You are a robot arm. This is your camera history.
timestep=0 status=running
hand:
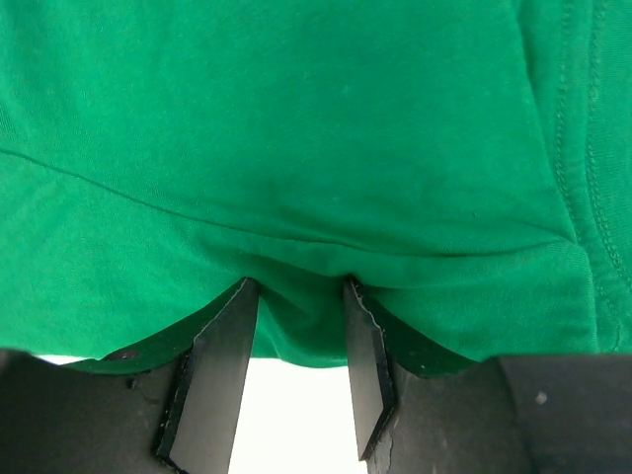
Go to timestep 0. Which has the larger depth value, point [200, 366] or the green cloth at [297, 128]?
the green cloth at [297, 128]
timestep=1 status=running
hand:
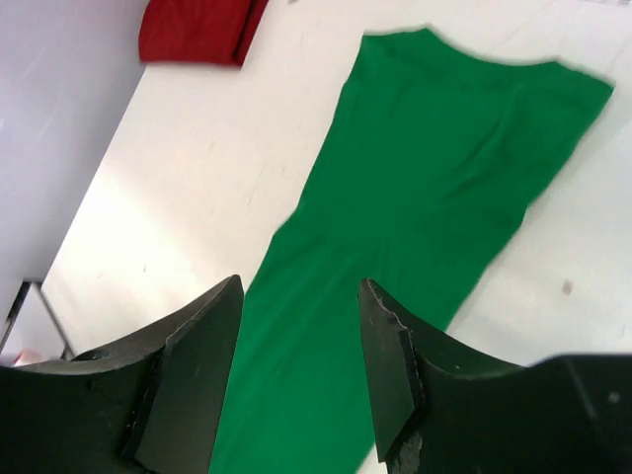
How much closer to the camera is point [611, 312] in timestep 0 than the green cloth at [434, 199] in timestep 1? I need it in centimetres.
22.3 cm
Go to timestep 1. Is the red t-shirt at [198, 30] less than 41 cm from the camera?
no
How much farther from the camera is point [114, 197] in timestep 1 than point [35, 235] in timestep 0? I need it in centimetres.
49.8 cm
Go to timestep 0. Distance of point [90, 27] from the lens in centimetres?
12.2 cm
